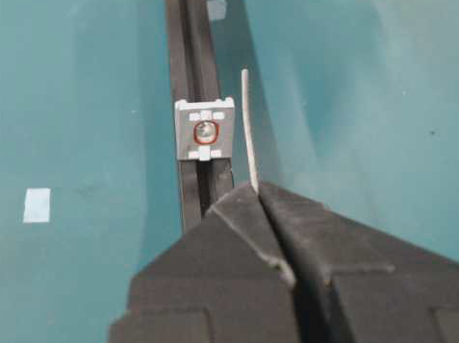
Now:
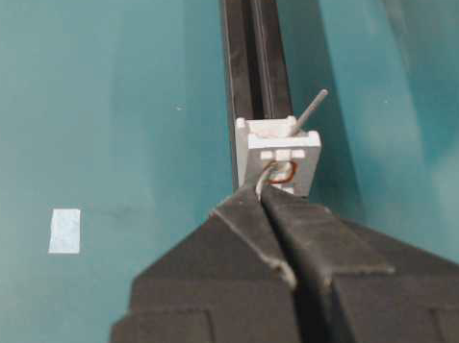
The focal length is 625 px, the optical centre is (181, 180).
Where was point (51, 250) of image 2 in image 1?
[25, 220]
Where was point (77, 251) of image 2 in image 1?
[48, 220]
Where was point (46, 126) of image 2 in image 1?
[21, 126]
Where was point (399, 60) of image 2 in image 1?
[315, 71]
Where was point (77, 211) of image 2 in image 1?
[47, 190]
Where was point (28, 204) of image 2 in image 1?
[6, 185]
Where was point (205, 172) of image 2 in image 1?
[155, 158]
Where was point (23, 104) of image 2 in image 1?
[2, 110]
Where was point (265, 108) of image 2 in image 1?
[200, 97]
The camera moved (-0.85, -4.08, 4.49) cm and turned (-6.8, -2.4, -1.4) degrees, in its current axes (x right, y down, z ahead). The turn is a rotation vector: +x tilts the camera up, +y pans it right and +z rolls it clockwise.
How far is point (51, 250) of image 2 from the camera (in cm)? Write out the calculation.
Same point in image 1: (25, 220)
Lens distortion: small
Corrected for the turn = (25, 220) rotated by (6.8, 2.4, 1.4) degrees = (53, 142)
Disparity in y = 142 - 250 = -108 px
Pixels from centre = 142 - 180 = -38 px
Depth = (focal length × move down - pixels from centre × move ahead) / disparity = (625 × (-4.08) - (-38) × 4.49) / (-108) = (-2550 - (-170.62)) / (-108) = -2379.38 / (-108) = 22.0 cm
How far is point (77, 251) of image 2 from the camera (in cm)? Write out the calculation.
Same point in image 1: (48, 220)
Lens distortion: small
Corrected for the turn = (48, 220) rotated by (6.8, 2.4, 1.4) degrees = (75, 143)
Disparity in y = 143 - 251 = -108 px
Pixels from centre = 143 - 180 = -37 px
Depth = (focal length × move down - pixels from centre × move ahead) / disparity = (625 × (-4.08) - (-37) × 4.49) / (-108) = (-2550 - (-166.13)) / (-108) = -2383.87 / (-108) = 22.1 cm
